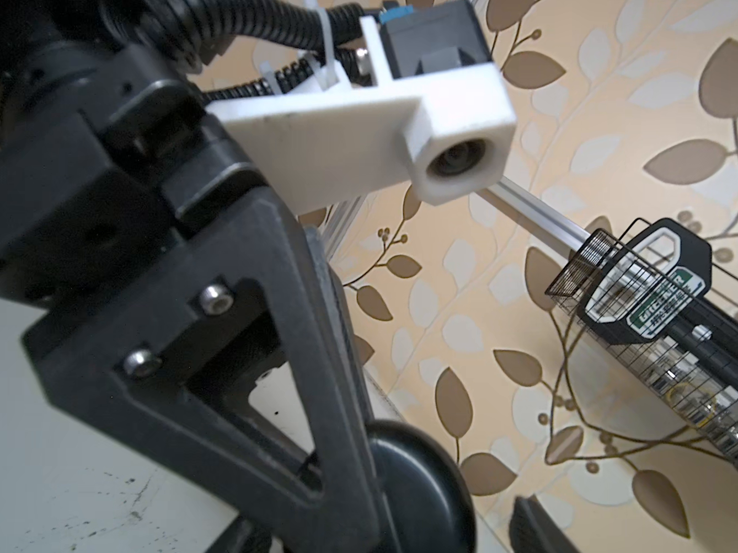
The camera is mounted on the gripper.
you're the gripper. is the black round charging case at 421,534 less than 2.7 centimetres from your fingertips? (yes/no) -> yes
